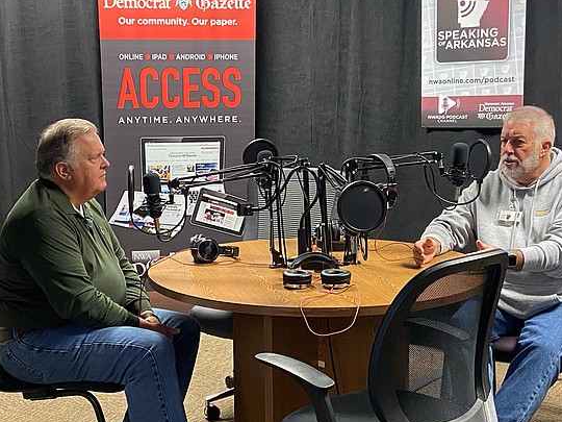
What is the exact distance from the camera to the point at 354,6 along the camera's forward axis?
433 cm

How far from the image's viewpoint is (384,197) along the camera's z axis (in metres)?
2.35

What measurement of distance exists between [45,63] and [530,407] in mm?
2880

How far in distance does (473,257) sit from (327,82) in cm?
280

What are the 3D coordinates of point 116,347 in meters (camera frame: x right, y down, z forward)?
(-0.49, 0.41, 2.35)

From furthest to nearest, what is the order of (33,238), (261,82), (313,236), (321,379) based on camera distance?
(261,82) > (313,236) > (33,238) > (321,379)

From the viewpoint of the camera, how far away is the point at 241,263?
2.93m

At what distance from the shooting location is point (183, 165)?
433 cm

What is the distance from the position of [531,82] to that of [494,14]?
38 cm

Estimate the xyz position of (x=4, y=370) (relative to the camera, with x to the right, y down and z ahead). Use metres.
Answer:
(-0.88, 0.51, 2.48)

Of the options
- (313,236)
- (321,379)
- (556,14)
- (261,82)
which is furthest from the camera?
(261,82)

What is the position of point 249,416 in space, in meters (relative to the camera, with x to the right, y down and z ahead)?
(-0.12, 0.77, 2.95)

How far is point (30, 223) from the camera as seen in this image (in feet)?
7.73

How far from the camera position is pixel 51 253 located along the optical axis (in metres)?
2.34

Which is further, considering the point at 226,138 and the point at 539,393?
the point at 226,138

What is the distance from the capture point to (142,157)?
14.1 ft

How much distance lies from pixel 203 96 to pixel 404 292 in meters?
2.84

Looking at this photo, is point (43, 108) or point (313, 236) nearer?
point (313, 236)

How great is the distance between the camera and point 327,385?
1770 mm

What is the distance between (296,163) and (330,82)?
1732mm

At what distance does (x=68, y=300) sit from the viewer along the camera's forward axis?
92.2 inches

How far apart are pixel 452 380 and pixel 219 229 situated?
8.69ft
